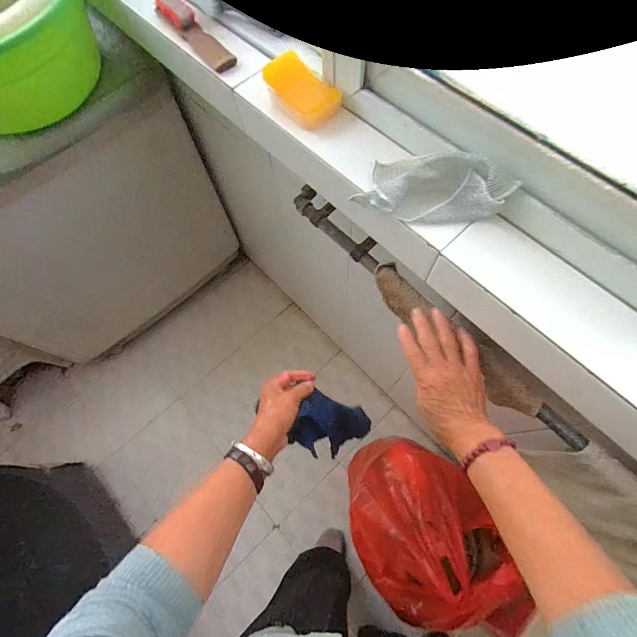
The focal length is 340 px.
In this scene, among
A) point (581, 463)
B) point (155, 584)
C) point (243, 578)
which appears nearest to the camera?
point (155, 584)

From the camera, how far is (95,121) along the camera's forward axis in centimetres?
84.8

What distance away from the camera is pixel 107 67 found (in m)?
0.77

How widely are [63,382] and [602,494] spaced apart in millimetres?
1494

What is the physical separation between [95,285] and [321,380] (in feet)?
2.72

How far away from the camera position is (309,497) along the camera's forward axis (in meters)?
1.09

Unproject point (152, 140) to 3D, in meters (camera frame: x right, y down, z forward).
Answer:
(-0.481, -0.514, 0.992)

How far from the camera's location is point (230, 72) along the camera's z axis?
1.636 ft

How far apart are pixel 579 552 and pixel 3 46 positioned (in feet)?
3.39

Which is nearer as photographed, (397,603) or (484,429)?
(484,429)

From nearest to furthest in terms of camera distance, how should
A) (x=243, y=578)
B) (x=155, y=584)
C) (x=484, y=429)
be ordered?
1. (x=155, y=584)
2. (x=484, y=429)
3. (x=243, y=578)

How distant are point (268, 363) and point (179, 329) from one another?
1.164ft

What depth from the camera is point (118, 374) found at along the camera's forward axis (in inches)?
49.58

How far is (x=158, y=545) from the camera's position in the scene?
1.054 feet

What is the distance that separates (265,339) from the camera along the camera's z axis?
1.31 m

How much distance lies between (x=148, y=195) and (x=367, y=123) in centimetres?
90.9

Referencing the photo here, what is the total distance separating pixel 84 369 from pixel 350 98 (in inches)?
50.22

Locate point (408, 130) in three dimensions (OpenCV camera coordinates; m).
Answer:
(0.109, -0.228, 0.416)

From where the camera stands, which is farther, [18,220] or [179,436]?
[179,436]

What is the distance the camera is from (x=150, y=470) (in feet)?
3.82

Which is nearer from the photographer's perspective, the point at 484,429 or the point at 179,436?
the point at 484,429

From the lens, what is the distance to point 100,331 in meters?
1.21

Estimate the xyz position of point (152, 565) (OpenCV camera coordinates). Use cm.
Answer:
(-14.8, 22.0, 30.6)
